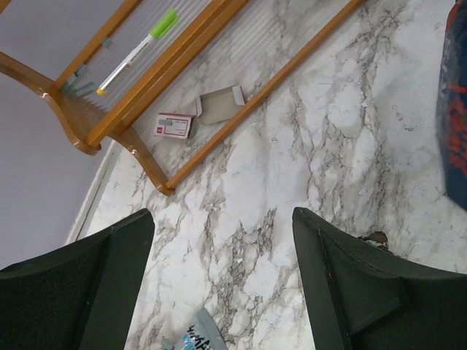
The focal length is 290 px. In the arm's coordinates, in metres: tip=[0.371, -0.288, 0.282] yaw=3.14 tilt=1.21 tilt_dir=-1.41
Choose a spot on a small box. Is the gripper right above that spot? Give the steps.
Small box: pixel (174, 125)
Going straight down, the gripper lands at: (307, 245)
Error right in the image ≈ -0.197 m
Error up in the image ≈ 0.200 m
Image right, in the arm's axes = (cos(yaw), sin(yaw)) = (cos(3.14), sin(3.14)) = (-1.000, 0.002)
Image up, in the arm's axes = (-sin(yaw), cos(yaw)) = (-0.002, -1.000)
Move = error right · image right + error up · image up = -0.197 · (-1.000, 0.002) + 0.200 · (-0.002, -1.000) = (0.197, -0.200) m
New position = tip + move = (0.371, -0.288) + (0.197, -0.200) = (0.568, -0.488) m
Distance to move = √(0.197² + (-0.200)²) = 0.281 m
Lined up (within 0.02 m)? 0.281 ≥ 0.02, so no
